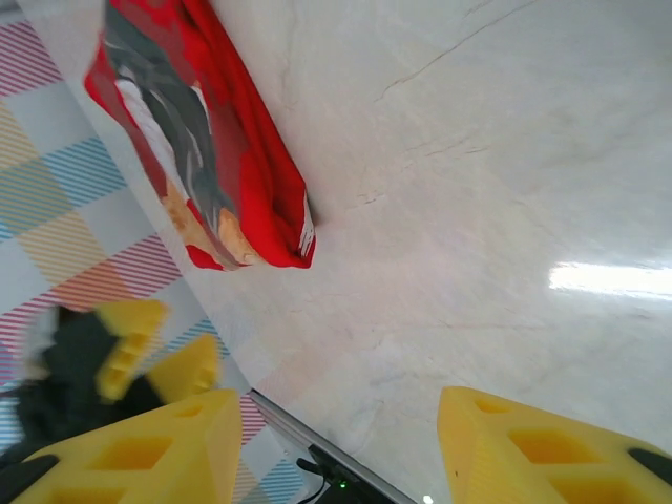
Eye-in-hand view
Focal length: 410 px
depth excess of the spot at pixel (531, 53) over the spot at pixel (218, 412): 4.5 centimeters
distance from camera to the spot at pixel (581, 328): 16.2 centimeters
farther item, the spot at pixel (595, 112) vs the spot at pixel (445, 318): The spot at pixel (445, 318)
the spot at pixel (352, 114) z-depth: 19.3 centimeters
